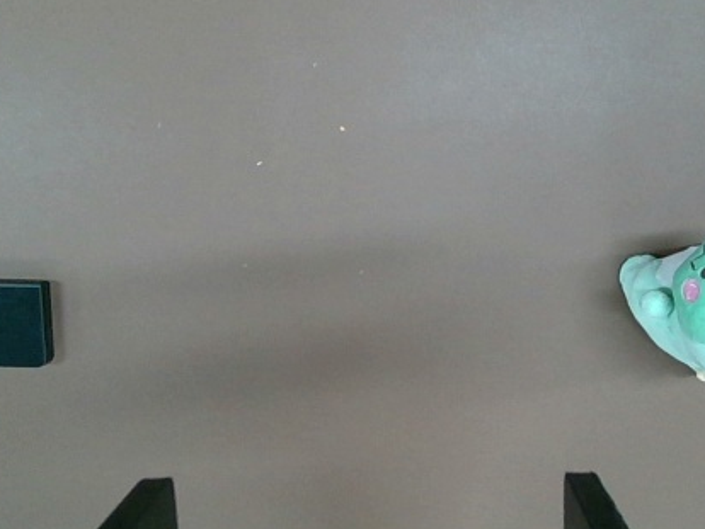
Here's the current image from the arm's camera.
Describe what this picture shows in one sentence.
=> A mostly bare grey surface is seen with a dark rectangular object at the left edge, a mint-green figurine at the right edge, and two black gripper fingertips at the bottom.
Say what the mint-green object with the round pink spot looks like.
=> a small toy or figurine
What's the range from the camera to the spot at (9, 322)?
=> approx. 0.655 meters
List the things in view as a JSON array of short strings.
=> ["dark rectangular object", "mint-green figurine", "two black gripper fingers", "grey surface"]
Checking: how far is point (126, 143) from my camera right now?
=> approx. 0.624 meters
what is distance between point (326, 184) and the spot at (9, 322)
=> approx. 0.330 meters
